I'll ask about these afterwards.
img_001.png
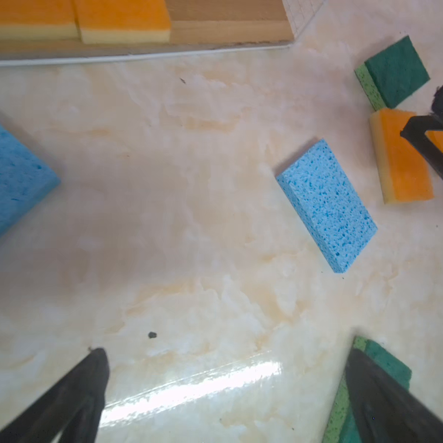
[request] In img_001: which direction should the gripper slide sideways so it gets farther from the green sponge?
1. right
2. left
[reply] 2
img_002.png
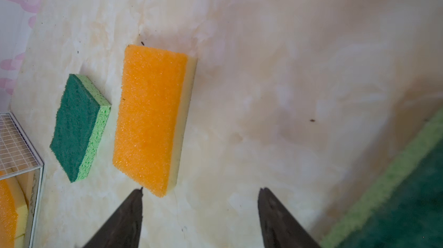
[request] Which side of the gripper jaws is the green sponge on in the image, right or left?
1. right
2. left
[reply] 2
